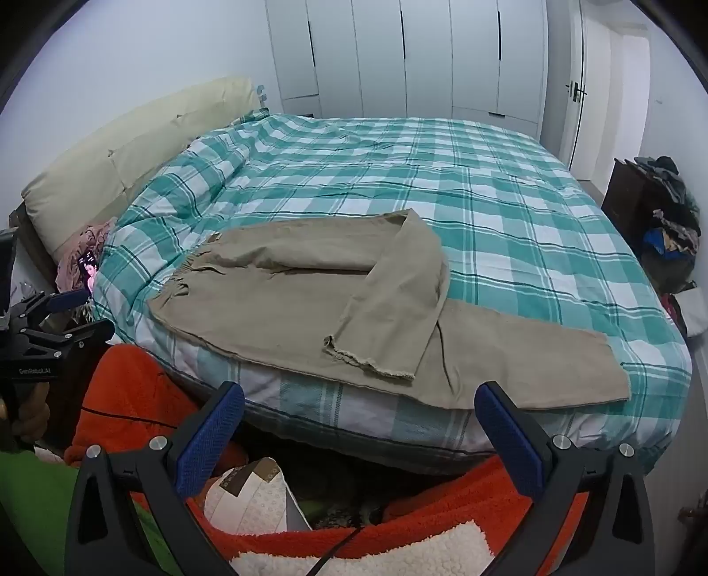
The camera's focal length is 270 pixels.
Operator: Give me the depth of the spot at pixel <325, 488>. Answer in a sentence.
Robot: Along the camera's viewing axis, the spot at pixel <325, 488> is 65.4 cm out.
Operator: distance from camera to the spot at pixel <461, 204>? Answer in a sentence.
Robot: In camera coordinates, the spot at pixel <461, 204> has a depth of 66.5 cm.
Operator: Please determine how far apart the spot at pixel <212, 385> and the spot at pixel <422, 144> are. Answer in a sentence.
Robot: Measured in 3D, the distance from the spot at pixel <212, 385> to the spot at pixel <422, 144> is 118.3 cm.
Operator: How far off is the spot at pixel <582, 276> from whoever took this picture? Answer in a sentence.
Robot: The spot at pixel <582, 276> sits 45.9 cm from the camera.
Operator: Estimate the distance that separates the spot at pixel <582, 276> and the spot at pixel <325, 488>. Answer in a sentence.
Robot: The spot at pixel <582, 276> and the spot at pixel <325, 488> sit about 87.5 cm from each other.
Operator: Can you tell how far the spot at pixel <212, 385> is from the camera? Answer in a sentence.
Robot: From where the picture was taken, the spot at pixel <212, 385> is about 41.6 cm away.
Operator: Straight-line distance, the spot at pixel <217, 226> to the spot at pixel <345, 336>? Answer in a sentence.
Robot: From the spot at pixel <217, 226> to the spot at pixel <345, 336> it is 62.6 cm.
